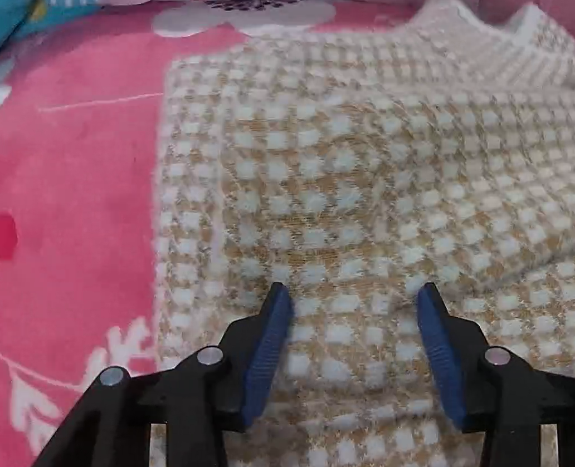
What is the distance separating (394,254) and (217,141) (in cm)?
8.7

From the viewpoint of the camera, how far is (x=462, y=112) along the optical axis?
0.433 feet

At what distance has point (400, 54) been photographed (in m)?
0.182

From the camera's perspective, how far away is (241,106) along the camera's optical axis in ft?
0.484

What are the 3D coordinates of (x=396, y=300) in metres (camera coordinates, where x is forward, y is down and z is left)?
(0.114, 0.024, -0.038)

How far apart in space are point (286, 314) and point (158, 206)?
2.85 inches

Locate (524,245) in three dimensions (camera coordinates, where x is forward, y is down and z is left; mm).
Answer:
(111, 6, -92)

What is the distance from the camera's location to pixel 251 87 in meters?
0.156

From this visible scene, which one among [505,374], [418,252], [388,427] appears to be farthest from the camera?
[418,252]

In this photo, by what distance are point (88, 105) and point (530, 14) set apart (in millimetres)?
399

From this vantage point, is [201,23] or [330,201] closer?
[330,201]

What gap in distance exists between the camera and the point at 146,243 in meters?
0.158

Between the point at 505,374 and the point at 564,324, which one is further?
the point at 564,324

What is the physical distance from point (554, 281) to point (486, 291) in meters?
0.034

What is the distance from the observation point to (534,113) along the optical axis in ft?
0.442

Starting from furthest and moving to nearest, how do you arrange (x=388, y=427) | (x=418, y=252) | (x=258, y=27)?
(x=258, y=27) → (x=418, y=252) → (x=388, y=427)

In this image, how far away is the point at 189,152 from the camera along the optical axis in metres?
0.144

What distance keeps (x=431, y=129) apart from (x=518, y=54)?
0.551 feet

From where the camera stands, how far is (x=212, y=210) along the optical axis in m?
0.132

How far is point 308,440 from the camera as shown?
97 millimetres

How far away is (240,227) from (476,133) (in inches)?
4.37

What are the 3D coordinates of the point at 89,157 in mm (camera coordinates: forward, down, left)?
(192, -45, 131)
